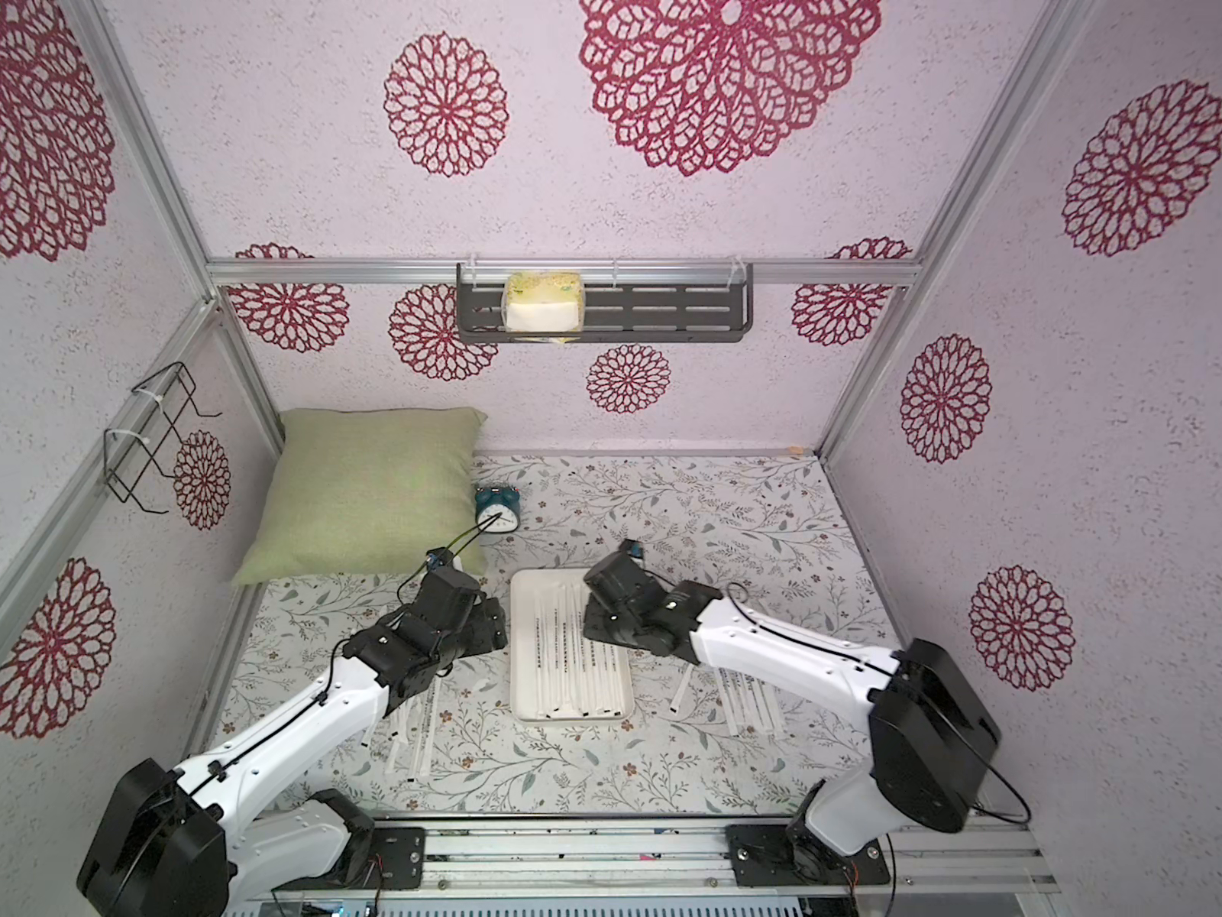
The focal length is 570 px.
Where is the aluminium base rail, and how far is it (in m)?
(973, 851), 0.775 m
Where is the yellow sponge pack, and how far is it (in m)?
(539, 304), 0.921 m
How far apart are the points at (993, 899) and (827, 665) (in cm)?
56.1
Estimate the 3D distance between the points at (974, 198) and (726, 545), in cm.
65.2
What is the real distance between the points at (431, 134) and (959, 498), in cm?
97.8
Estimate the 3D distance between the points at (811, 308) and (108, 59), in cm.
111.4
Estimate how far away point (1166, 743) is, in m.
0.612
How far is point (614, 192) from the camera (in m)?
0.874
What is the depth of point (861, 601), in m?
1.010
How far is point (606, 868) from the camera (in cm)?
75.2
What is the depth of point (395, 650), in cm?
58.4
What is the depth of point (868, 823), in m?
0.573
